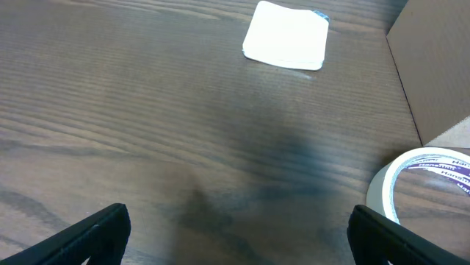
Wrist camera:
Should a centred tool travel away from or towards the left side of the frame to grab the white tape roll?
away from
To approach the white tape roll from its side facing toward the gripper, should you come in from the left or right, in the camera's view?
left
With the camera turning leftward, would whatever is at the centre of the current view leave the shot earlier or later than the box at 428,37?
later
